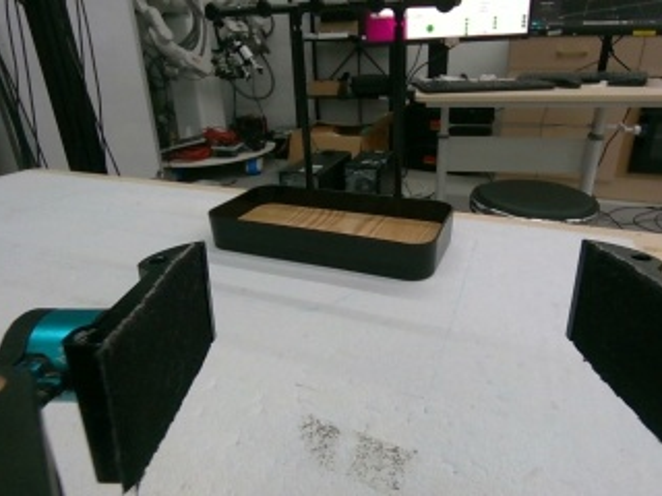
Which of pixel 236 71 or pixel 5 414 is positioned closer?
pixel 5 414

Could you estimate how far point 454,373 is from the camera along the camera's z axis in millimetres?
236

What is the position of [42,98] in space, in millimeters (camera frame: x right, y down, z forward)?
(-1018, -530, 1603)

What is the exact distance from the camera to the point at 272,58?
3.136 metres

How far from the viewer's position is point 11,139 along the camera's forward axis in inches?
74.72

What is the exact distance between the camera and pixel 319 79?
128.31 inches

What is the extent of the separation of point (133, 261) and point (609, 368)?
0.365 meters

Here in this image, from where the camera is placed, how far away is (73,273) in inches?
14.35

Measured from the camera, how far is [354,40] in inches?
114.48

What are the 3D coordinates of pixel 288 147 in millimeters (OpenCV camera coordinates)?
(-293, -699, 3144)

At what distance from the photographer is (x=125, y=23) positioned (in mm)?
2282

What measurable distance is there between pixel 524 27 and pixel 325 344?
168.3 centimetres

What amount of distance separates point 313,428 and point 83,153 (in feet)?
4.967

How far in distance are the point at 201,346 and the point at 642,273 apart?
8.5cm

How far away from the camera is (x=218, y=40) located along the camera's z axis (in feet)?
9.680

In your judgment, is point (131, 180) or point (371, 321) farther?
point (131, 180)

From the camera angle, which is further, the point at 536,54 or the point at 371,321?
the point at 536,54

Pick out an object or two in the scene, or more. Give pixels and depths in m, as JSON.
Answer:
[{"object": "black tray", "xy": [319, 249], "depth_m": 0.350}]
